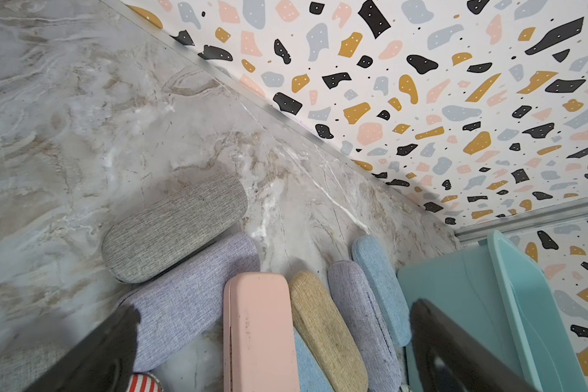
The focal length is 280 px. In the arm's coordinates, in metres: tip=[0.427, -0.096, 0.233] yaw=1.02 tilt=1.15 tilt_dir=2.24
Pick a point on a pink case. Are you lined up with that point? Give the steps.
Pink case: at (259, 330)
Going straight down, the gripper lands at: (119, 335)
Offset right in the image ≈ 0.105 m
Offset up in the image ≈ 0.002 m
Image right, in the arm's axes = (cos(yaw), sin(yaw)) = (cos(1.02), sin(1.02)) = (0.523, 0.852)
Image up, in the arm's axes = (-sin(yaw), cos(yaw)) = (-0.852, 0.523)
Move = offset right × image right + offset up × image up = 0.105 × (0.523, 0.852) + 0.002 × (-0.852, 0.523) = (0.053, 0.091) m
New position = tip + move = (0.427, -0.096) + (0.053, 0.091) = (0.480, -0.005) m
Length of the move = √(0.053² + 0.091²) = 0.105 m
Lined up (within 0.02 m)? 0.105 ≥ 0.02, so no
